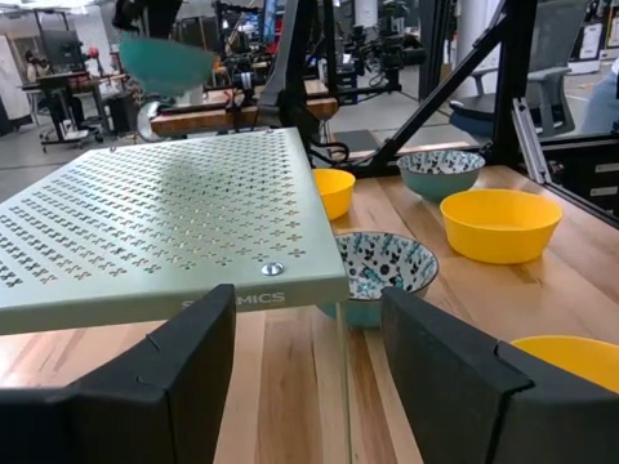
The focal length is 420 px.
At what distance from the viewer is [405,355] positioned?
92 millimetres

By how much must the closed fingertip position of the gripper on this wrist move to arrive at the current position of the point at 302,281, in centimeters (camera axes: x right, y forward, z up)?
(-0.5, 5.7, 0.0)

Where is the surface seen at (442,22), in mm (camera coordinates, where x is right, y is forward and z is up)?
(827, 2672, 1309)

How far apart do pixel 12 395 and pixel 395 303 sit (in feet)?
0.259

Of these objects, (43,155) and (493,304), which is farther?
(43,155)

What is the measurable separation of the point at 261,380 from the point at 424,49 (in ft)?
9.082

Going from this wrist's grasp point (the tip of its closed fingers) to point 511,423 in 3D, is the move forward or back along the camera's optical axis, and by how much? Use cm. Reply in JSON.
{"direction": "back", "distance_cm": 4.9}

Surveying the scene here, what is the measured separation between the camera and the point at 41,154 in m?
3.701

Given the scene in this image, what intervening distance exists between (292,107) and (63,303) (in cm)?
58.7

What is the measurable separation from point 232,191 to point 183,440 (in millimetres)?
224

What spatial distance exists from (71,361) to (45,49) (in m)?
4.309

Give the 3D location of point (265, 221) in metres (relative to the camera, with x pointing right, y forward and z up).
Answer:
(-0.024, 0.224, 0.006)

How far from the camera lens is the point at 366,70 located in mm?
2689

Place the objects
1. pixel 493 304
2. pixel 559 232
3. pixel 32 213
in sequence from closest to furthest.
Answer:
pixel 32 213
pixel 493 304
pixel 559 232

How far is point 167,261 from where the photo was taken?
0.193 m

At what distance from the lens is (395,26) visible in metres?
2.947

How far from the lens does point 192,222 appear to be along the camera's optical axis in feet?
0.767

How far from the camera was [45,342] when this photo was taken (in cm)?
39.1

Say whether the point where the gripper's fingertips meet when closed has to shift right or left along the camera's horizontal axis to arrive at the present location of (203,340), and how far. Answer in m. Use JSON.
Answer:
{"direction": "left", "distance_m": 0.020}

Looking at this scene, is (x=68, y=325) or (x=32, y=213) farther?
(x=32, y=213)

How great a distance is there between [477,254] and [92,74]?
4.282 meters

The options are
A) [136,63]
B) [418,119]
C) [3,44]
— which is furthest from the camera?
[3,44]

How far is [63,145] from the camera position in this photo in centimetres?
385.5

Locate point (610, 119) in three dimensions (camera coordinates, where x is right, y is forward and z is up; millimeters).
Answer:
(622, 910, 234)

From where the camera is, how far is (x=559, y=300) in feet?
1.281

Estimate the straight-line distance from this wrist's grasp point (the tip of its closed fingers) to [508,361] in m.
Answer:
0.050

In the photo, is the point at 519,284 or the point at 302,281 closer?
the point at 302,281
